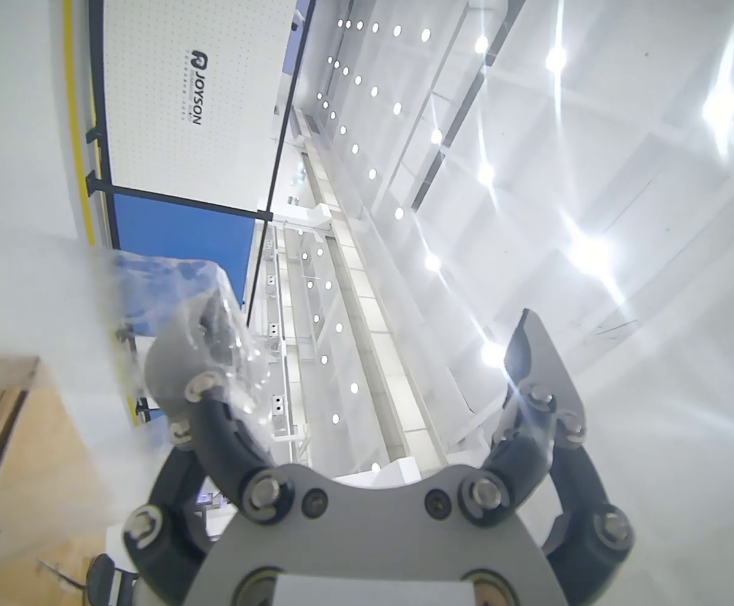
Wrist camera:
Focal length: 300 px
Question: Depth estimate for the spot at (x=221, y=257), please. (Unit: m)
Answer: That's 2.42 meters.

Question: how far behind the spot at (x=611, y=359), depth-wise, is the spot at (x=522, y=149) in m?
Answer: About 1.01 meters further away.

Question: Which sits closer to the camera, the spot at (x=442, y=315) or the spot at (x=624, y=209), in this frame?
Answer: The spot at (x=624, y=209) is nearer the lens.

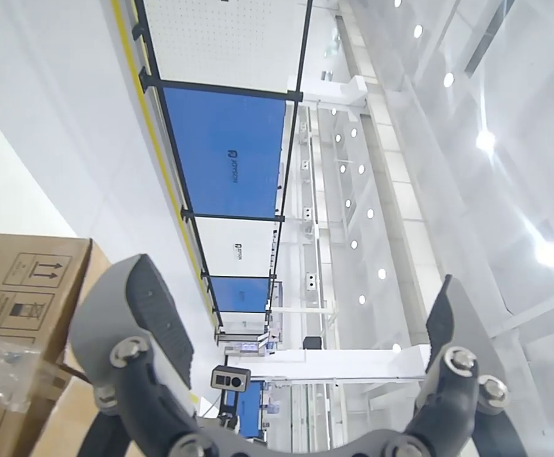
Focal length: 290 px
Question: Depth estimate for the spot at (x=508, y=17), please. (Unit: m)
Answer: That's 4.45 meters.

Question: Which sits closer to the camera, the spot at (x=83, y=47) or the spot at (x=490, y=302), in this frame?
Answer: The spot at (x=83, y=47) is nearer the lens.

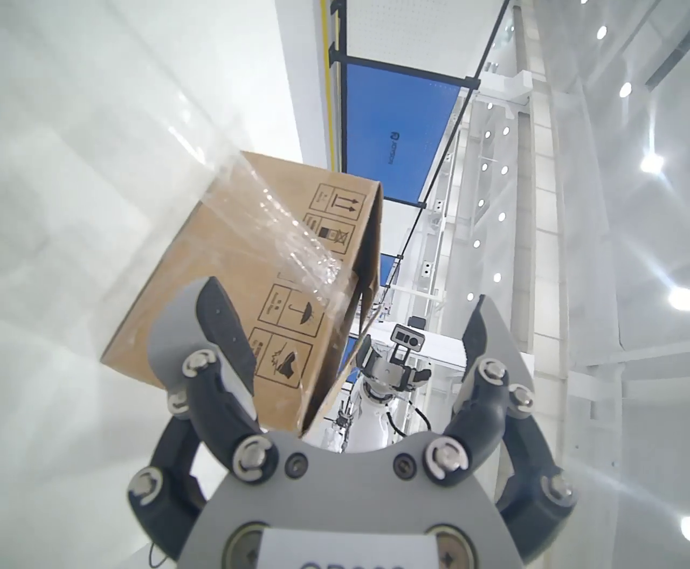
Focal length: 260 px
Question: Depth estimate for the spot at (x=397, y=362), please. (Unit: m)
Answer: That's 0.51 meters.

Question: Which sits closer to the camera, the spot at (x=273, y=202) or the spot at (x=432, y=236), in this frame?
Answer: The spot at (x=273, y=202) is nearer the lens.

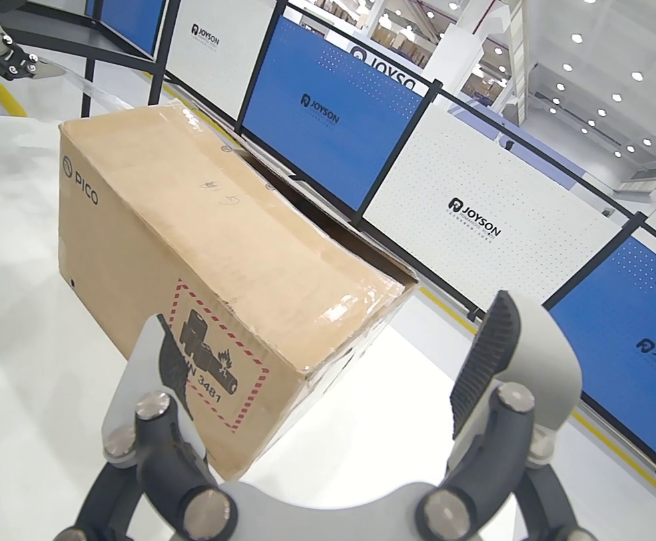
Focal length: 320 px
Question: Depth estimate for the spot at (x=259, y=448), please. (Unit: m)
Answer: That's 0.25 meters.

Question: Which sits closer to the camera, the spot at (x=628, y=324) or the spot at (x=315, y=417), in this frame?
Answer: The spot at (x=315, y=417) is nearer the lens.

